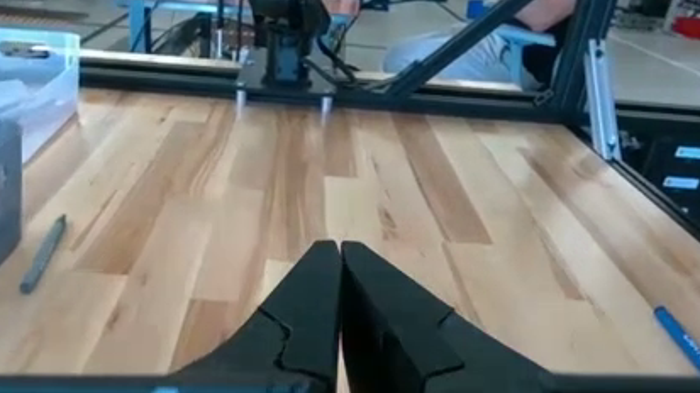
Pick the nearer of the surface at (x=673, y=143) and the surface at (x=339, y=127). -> Comparing the surface at (x=673, y=143) with the surface at (x=339, y=127), the nearer to the camera is the surface at (x=339, y=127).
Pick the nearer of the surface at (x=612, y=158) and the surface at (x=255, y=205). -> Comparing the surface at (x=612, y=158) with the surface at (x=255, y=205), the nearer to the camera is the surface at (x=255, y=205).
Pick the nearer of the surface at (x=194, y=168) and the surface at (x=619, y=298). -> Comparing the surface at (x=194, y=168) with the surface at (x=619, y=298), the nearer to the camera is the surface at (x=619, y=298).
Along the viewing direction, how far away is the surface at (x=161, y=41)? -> The distance from the camera to the surface at (x=161, y=41) is 69.7 inches.
